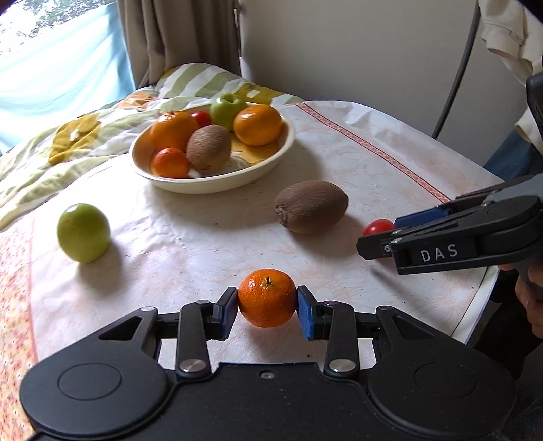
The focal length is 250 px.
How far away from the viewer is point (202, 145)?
24.0 centimetres

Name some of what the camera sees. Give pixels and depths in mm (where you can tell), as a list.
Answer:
- tomato [377,226]
- dark cable [462,71]
- small mandarin [267,298]: 134 mm

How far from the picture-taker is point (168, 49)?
2.851 feet

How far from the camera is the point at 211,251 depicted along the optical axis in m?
0.209

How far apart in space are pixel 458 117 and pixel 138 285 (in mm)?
872

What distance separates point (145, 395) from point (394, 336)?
0.248 ft

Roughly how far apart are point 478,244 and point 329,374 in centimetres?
8.5

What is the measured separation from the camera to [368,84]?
734 millimetres

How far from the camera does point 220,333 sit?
0.102 m

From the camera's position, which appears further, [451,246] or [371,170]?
[371,170]

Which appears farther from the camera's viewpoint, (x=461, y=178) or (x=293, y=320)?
(x=461, y=178)

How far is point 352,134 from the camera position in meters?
0.345

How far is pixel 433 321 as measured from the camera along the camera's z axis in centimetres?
16.3

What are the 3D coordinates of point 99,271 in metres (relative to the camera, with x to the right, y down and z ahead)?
(-0.152, 0.032, 0.192)

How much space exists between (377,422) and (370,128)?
389 mm

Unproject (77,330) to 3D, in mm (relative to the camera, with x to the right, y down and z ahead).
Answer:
(-156, 78, 154)

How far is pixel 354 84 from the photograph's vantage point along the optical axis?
2.552 feet
